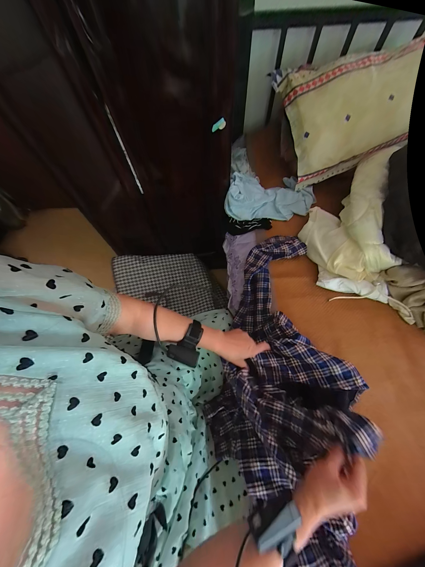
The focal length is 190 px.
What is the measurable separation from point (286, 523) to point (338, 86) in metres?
1.21

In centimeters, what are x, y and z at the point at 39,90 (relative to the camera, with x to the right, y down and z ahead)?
(-68.3, -76.1, 74.4)

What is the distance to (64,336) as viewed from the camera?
194 millimetres

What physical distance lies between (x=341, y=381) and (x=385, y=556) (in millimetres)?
298

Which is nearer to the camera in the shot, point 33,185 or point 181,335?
point 181,335

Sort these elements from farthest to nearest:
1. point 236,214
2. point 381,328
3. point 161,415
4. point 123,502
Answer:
1. point 236,214
2. point 381,328
3. point 161,415
4. point 123,502

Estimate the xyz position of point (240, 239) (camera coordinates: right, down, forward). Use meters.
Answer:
(0.115, -0.183, 0.786)

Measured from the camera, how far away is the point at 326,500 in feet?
0.94

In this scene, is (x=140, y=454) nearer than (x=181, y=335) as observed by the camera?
Yes

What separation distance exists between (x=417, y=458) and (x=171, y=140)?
4.136 feet

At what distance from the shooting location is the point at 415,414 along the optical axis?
0.46m

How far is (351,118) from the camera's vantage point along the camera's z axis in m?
0.70

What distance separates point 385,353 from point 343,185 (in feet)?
2.12

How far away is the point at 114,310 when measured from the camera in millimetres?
310

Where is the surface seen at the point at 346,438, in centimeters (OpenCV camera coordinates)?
(24.0, 27.8, 33.8)

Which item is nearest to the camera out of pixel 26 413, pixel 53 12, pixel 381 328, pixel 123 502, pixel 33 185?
pixel 26 413

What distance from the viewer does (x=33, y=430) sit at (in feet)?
0.50

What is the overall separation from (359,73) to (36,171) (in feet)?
4.62

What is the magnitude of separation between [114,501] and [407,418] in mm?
647

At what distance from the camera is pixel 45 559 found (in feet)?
0.43

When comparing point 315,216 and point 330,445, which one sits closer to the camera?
point 330,445

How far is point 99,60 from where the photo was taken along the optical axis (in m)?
0.41

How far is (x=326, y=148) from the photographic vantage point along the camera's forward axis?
73.1 centimetres
